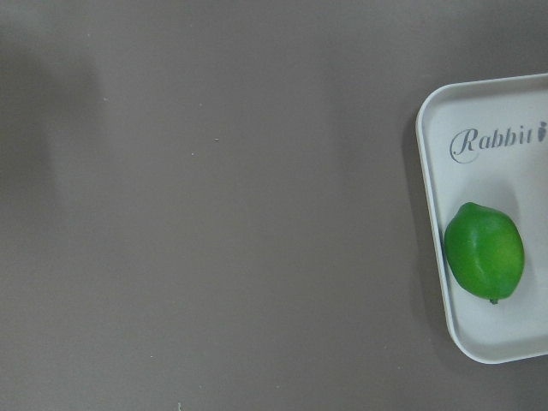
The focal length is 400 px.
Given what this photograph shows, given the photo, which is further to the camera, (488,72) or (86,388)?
(488,72)

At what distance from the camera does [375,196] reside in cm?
32.3

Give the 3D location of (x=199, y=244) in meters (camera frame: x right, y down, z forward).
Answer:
(-0.058, 0.029, 0.312)

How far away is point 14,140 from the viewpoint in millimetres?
305

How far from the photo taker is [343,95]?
324mm

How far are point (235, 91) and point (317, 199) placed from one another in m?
0.109

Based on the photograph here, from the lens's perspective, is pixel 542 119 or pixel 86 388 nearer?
pixel 86 388

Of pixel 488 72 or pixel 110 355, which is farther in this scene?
pixel 488 72

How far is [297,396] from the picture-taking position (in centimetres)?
31.3

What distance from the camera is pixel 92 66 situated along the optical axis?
0.310m

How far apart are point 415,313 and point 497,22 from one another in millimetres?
255

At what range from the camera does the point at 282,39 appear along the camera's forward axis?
1.057 ft

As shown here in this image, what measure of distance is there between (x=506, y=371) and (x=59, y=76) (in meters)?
0.430

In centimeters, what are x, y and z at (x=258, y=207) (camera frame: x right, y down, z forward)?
(-1.3, 0.0, 31.6)

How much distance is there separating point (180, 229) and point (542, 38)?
0.345m

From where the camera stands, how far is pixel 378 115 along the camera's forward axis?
32.5 cm

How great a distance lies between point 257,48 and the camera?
32.0cm
